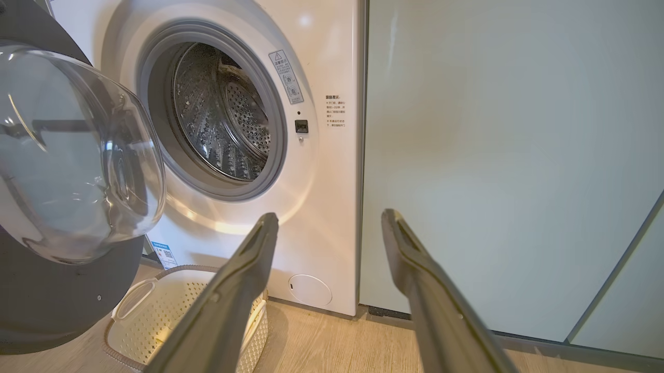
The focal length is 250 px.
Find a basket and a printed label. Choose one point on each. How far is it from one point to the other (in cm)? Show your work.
Basket: at (162, 296), depth ≈ 58.5 cm
Printed label: at (277, 56), depth ≈ 38.2 cm
Gap across the image ≈ 55.5 cm
Depth gap = 58.5 − 38.2 = 20.3 cm
Distance = √(gap across the image² + depth gap²) = √(55.5² + 20.3²) = 59.1 cm
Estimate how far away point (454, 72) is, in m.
0.317
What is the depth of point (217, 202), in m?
0.576
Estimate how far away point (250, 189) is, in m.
0.526
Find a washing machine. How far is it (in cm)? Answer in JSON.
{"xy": [287, 136], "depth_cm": 44.4}
